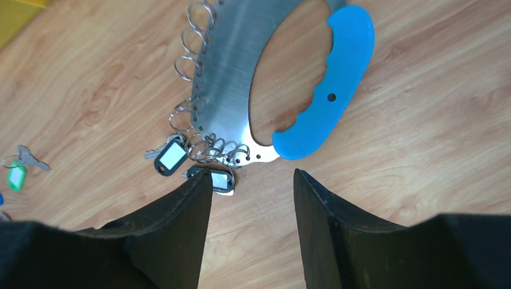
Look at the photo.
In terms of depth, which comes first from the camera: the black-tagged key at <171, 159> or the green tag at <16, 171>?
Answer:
the black-tagged key
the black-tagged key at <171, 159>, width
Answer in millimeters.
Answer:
22 millimeters
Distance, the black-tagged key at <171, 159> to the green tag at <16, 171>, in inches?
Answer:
9.3 inches
